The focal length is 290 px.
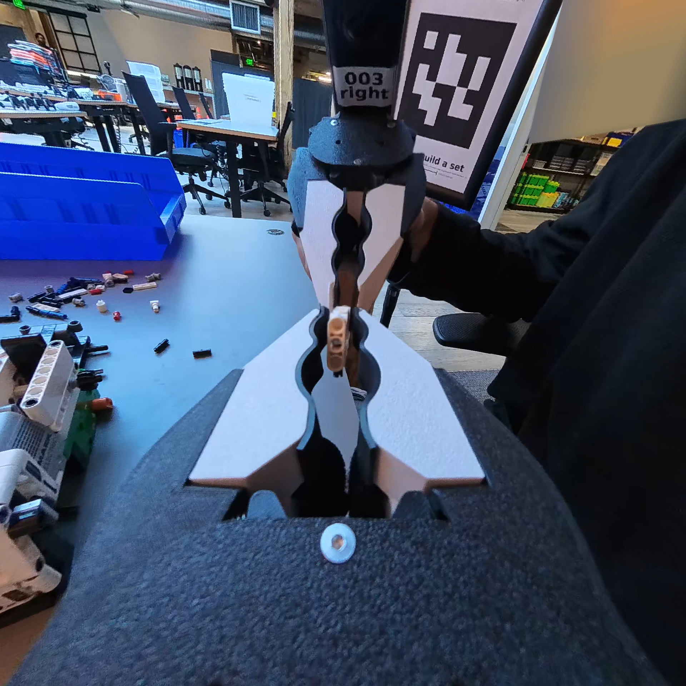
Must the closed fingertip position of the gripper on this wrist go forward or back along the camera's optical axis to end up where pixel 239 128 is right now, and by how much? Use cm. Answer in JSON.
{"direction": "forward", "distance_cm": 261.4}

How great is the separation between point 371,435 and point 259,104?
4334 mm

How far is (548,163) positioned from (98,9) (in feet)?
25.86

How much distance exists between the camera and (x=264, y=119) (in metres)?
3.38

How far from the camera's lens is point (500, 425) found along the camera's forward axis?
0.251ft

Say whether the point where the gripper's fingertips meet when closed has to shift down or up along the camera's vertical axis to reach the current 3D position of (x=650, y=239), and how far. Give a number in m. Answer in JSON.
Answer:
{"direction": "up", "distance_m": 0.062}

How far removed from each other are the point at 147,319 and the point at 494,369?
5.194 ft

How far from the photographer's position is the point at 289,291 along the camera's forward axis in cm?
39.6

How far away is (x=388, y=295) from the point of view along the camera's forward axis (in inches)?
29.13

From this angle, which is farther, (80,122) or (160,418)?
(80,122)

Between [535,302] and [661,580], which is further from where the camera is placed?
[535,302]

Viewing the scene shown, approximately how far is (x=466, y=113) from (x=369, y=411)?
0.61 m

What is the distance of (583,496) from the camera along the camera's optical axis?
0.715ft

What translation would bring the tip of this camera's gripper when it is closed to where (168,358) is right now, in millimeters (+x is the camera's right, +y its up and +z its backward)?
(-162, -29, -114)

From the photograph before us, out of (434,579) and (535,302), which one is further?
(535,302)

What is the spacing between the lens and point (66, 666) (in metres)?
0.04

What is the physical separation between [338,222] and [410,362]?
12.4 cm

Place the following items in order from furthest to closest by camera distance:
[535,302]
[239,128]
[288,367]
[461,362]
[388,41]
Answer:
[239,128] > [461,362] > [535,302] > [388,41] > [288,367]

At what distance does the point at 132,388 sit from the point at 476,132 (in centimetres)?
61.4

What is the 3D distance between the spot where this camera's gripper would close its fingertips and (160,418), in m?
0.17

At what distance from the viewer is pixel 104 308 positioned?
0.31 metres

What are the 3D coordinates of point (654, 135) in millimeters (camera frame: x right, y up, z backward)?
(274, 182, -253)

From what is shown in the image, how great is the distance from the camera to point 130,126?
499.7 cm

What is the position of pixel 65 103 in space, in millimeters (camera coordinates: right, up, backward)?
(-2624, 2263, -2723)

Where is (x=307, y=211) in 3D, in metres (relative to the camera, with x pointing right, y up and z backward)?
(-0.023, 0.083, -0.182)

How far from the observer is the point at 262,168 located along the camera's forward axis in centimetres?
307.3

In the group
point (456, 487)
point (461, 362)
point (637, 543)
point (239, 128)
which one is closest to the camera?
point (456, 487)
